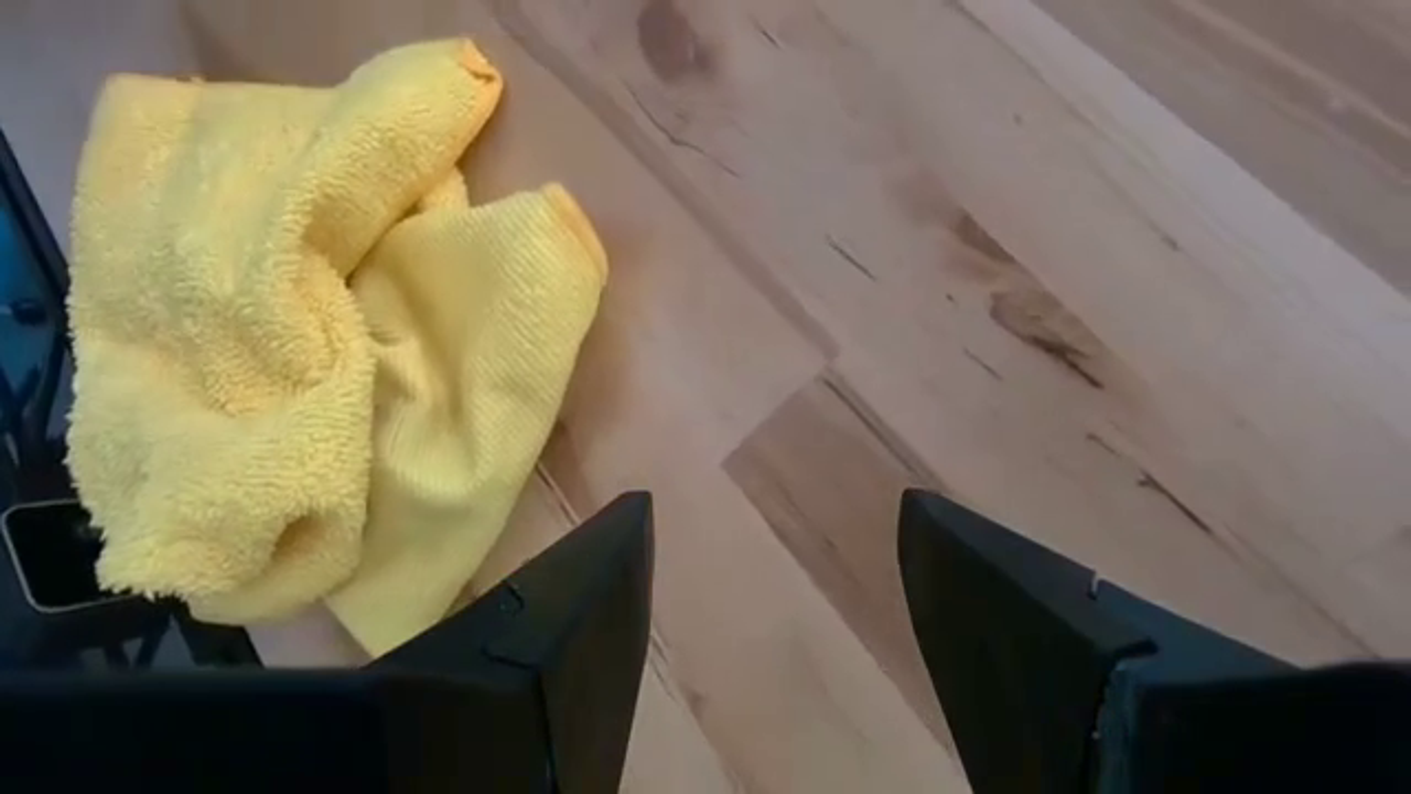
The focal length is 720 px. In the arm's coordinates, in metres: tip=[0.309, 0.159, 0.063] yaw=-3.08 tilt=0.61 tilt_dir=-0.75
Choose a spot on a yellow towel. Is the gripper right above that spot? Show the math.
Yellow towel: at (311, 417)
Spot straight below the gripper: (892, 493)
Offset right in the image ≈ -0.131 m
Offset up in the image ≈ 0.018 m
Image right, in the arm's axes = (cos(yaw), sin(yaw)) = (cos(-3.08), sin(-3.08)) = (-0.998, -0.062)
Image up, in the arm's axes = (-sin(yaw), cos(yaw)) = (0.062, -0.998)
Move = offset right * image right + offset up * image up = -0.131 * (-0.998, -0.062) + 0.018 * (0.062, -0.998) = (0.132, -0.010) m
Target = tip + move = (0.309, 0.159) + (0.132, -0.010) = (0.441, 0.149) m
Distance to move = sqrt(0.132^2 + (-0.010)^2) = 0.132 m
Lined up (within 0.02 m)? 0.132 >= 0.02, so no
